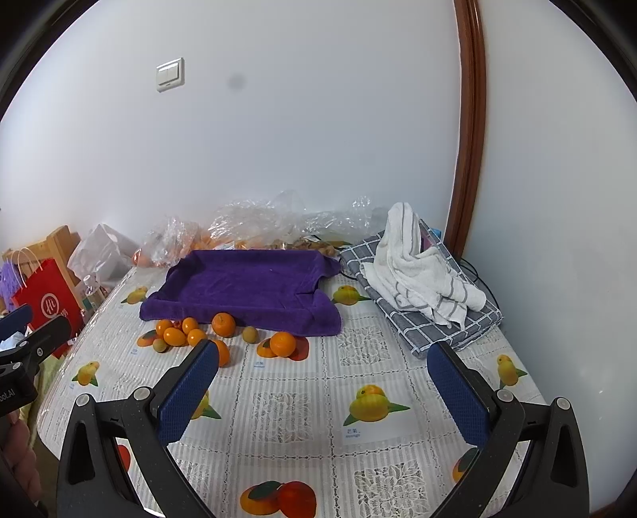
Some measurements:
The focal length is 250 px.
> If I drew a straight line from the tray at (247, 285) to the grey checked cloth at (424, 332), how long would it be (centimeters)?
35.8 centimeters
> nearer the camera? the tray at (247, 285) or the grey checked cloth at (424, 332)
The grey checked cloth
> How far away from the viewer does the point at (119, 220) sit (centimeters)?
62.8 centimeters
> Tell me how far into the scene the point at (459, 93) sits, measured from the camera. Use centimeters.
45.9 centimeters
> Which of these is closer to the viewer: the point at (514, 326) or the point at (317, 162)?
The point at (514, 326)
